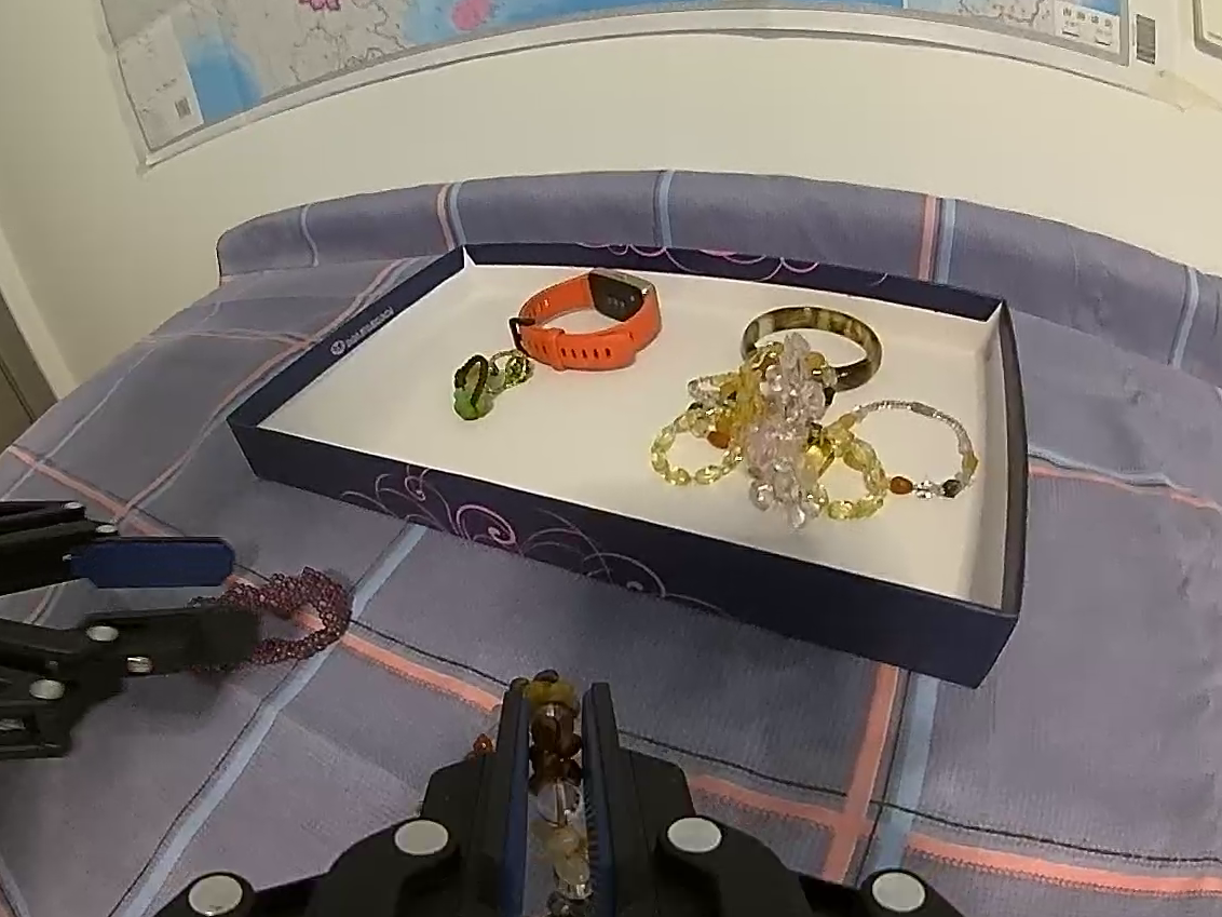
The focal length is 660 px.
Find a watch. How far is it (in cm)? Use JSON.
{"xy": [627, 299], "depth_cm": 29.5}
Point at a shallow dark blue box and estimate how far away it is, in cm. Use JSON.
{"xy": [903, 626], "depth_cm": 14.7}
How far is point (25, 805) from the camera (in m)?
0.168
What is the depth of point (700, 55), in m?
0.305
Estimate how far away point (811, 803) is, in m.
0.139
